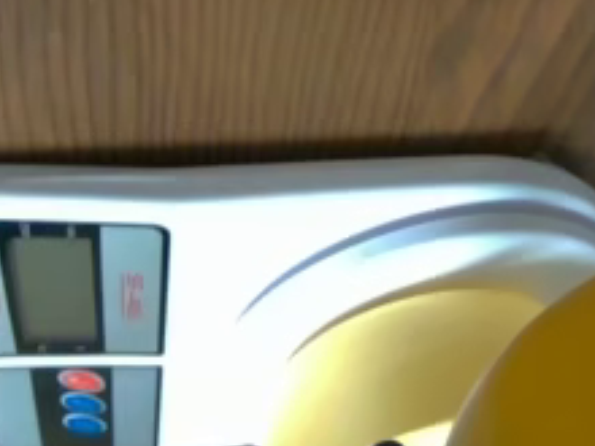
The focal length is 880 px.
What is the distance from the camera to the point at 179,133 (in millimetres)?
238

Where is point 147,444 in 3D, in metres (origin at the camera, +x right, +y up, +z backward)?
(-0.053, -0.080, -0.338)

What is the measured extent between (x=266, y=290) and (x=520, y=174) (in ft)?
0.272

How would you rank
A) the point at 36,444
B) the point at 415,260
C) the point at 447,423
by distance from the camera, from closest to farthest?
1. the point at 447,423
2. the point at 415,260
3. the point at 36,444

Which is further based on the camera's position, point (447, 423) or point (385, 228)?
point (385, 228)

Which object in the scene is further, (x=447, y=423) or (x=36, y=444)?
(x=36, y=444)

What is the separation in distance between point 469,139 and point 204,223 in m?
0.085

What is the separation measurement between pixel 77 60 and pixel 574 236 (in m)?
0.151

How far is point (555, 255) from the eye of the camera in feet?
0.856

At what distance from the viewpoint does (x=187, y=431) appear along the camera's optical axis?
0.332 meters

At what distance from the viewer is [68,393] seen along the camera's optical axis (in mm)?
300

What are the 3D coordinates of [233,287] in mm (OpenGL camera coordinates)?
(-17, -18, -262)

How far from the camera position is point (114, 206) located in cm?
22.8

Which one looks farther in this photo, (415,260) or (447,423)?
(415,260)

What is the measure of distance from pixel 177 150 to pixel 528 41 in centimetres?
10.0

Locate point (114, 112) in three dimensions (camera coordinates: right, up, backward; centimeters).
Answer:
(-4.4, 2.8, -22.8)

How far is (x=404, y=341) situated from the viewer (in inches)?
9.46

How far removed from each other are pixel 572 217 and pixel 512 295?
3.3cm

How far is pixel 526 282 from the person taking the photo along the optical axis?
260mm

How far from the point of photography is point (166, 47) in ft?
0.701

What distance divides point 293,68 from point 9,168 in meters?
0.074

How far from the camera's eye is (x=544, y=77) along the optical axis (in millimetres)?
246

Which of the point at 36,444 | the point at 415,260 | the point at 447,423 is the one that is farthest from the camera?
the point at 36,444
